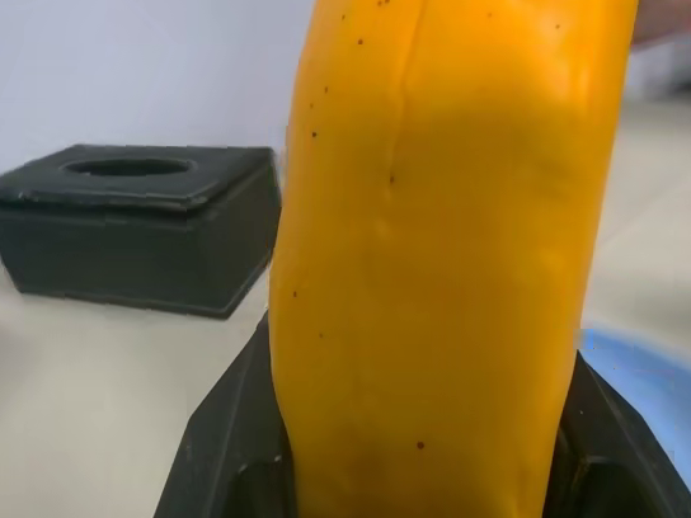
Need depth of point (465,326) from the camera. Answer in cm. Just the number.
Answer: 5.4
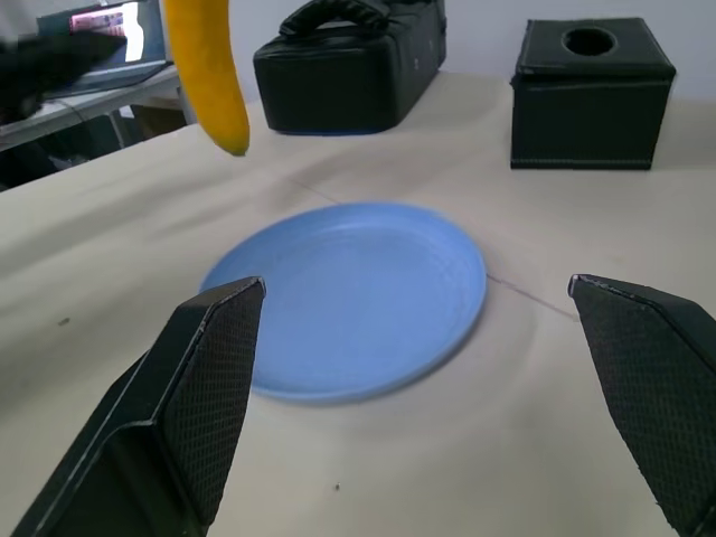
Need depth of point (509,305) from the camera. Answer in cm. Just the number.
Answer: 27.7
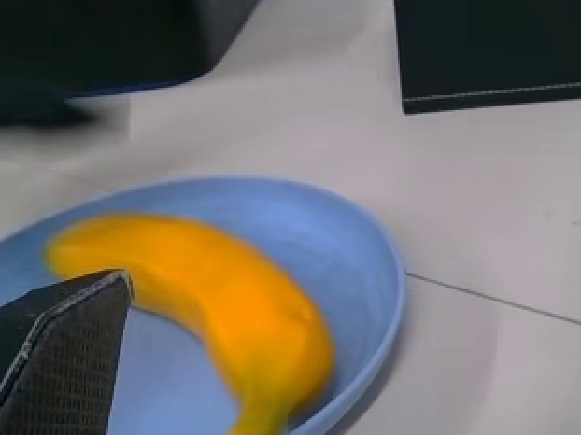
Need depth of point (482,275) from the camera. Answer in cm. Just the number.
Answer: 29.1
